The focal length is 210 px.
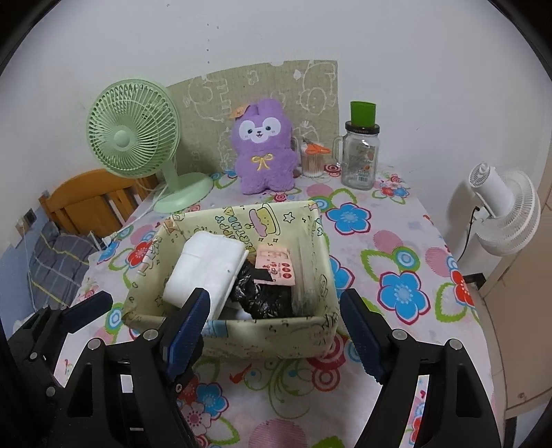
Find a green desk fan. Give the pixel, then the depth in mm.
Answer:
[137,141], 299 mm

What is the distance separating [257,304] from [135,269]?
0.884 ft

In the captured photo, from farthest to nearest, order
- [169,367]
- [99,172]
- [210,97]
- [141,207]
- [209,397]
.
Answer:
[99,172], [141,207], [210,97], [209,397], [169,367]

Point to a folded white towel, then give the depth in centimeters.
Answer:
(206, 272), 19.5 centimeters

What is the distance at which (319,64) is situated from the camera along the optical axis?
36.2 centimetres

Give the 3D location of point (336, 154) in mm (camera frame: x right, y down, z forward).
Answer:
(159, -207, 497)

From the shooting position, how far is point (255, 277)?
0.205 metres

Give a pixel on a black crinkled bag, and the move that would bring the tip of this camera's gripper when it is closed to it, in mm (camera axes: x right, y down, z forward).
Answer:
[265, 296], offset (-10, 24, 79)

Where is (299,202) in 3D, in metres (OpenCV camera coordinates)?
(0.030, -0.040, 0.247)

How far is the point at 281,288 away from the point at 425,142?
22.65 inches

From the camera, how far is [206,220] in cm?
25.9

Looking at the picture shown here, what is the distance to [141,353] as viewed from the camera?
2.40 inches

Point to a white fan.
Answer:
(503, 210)

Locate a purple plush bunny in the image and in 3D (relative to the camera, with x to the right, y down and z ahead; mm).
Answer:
(263, 148), at (-22, -180, 408)

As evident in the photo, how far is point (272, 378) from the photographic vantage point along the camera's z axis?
0.187 meters

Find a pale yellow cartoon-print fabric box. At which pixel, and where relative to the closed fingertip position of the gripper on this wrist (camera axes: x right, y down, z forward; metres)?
(262, 334), offset (-0.010, 0.035, 0.014)

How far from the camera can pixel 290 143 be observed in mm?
437

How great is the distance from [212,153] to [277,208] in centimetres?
39.4

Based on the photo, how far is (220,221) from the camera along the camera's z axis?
0.852 ft

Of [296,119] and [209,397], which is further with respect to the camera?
[296,119]

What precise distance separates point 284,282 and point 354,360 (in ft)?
0.393

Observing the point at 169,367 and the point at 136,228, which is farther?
the point at 136,228

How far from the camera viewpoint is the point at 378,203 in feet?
1.273
